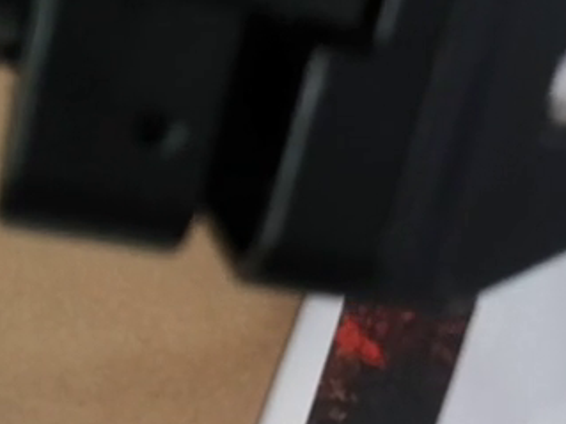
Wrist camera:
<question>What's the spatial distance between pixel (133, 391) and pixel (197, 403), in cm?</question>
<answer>Around 2.2 cm, point to point.</answer>
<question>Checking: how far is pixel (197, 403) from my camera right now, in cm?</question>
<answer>The depth is 28.5 cm.</answer>
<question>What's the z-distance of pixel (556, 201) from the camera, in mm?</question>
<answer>74 mm.</answer>
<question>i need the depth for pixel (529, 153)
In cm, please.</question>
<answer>Roughly 6.9 cm from the viewpoint.</answer>
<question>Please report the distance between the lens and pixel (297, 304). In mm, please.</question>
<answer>Estimated at 288 mm.</answer>
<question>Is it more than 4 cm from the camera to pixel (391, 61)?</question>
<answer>Yes</answer>
